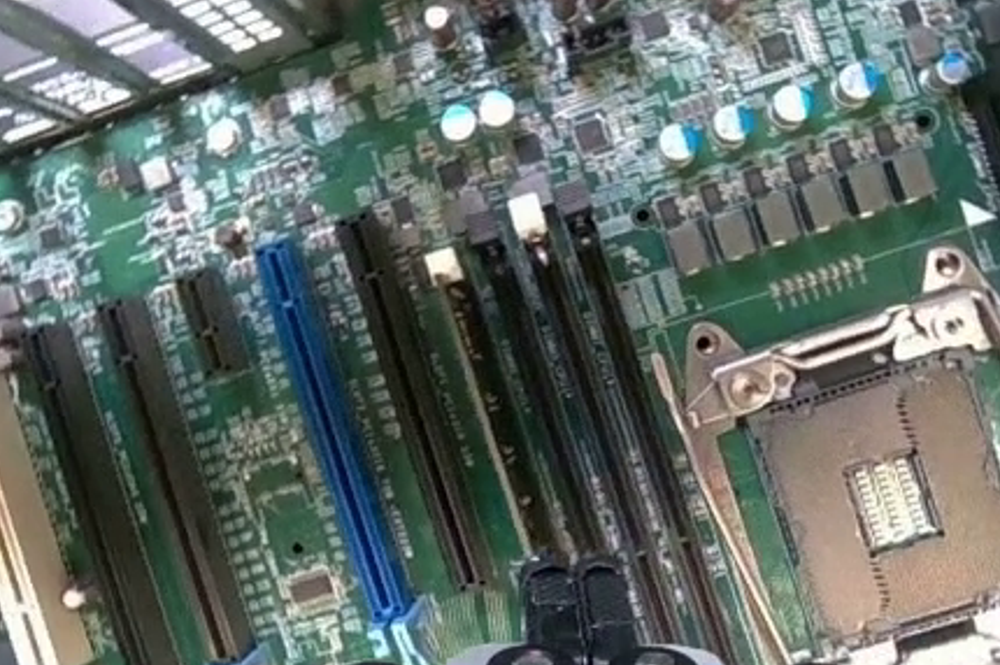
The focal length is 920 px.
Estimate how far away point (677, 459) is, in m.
0.209
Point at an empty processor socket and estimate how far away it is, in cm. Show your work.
Pixel: (901, 487)
Edge pixels: (853, 385), (932, 621)
Span in the image = √((932 - 853)² + (621 - 385)²) = 249 px
True span ≈ 5.6 cm
Depth = focal length · true span / span in the image = 920 · 5.6 / 249 = 20.7 cm
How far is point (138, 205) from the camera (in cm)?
22.3
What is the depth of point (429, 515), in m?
0.216
